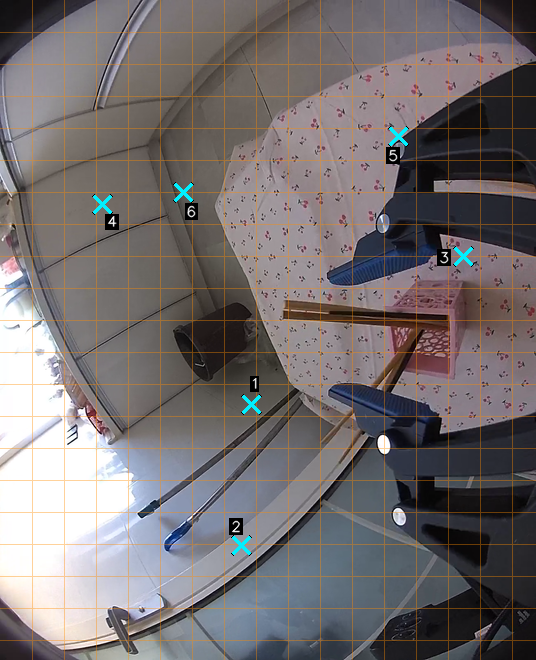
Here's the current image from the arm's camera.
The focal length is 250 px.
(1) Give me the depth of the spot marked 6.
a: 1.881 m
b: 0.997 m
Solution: b: 0.997 m
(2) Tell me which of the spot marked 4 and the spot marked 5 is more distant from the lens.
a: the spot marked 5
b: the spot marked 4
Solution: b: the spot marked 4
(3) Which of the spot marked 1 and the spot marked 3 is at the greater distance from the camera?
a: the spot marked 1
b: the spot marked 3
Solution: a: the spot marked 1
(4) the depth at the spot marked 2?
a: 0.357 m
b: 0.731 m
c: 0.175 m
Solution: a: 0.357 m
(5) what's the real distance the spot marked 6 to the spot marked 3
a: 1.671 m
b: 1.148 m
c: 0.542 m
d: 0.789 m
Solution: b: 1.148 m
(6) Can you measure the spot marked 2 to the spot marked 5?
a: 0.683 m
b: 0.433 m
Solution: a: 0.683 m
